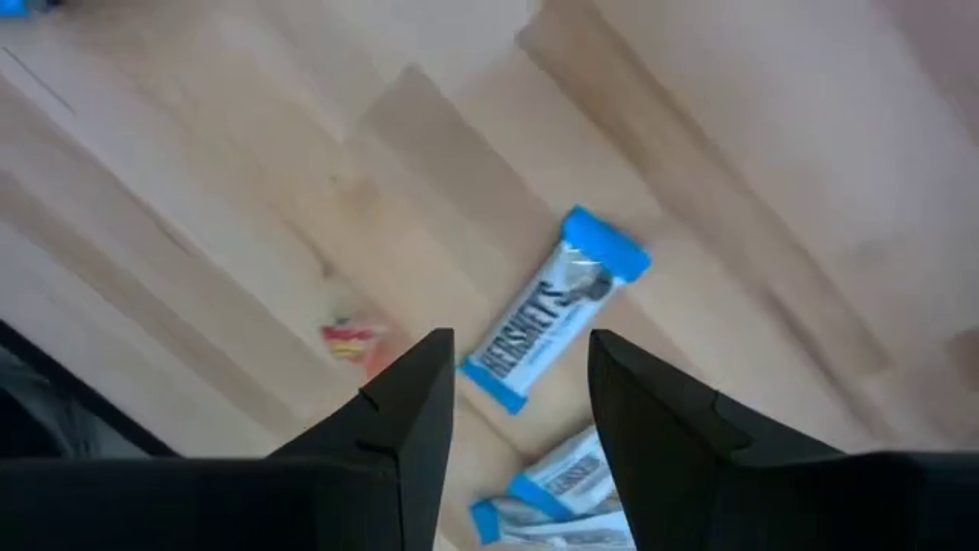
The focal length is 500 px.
Determine if the end effector, advanced 50 mm along its pointing direction, would still be short of the blue-and-white packet at 600,260. Write 1 for yes and 0 for no. 1
How far left or right should I steer the arm to line up with the blue-and-white packet at 600,260 in millimetres? Right by 31 mm
